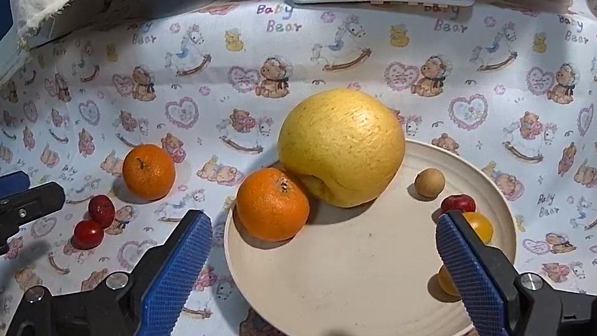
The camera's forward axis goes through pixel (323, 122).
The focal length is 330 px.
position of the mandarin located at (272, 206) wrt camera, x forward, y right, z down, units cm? (19.7, -3.2, 5.1)
